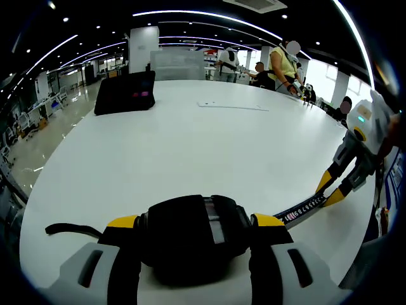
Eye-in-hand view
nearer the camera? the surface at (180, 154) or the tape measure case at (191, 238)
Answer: tape measure case at (191, 238)
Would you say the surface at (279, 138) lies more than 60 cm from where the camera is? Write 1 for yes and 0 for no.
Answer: 0
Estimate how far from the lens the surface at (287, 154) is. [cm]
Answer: 26.9
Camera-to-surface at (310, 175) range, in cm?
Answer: 21.9
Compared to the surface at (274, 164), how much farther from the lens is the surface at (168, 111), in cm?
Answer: 14.9
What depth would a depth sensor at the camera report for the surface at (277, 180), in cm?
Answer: 20.9
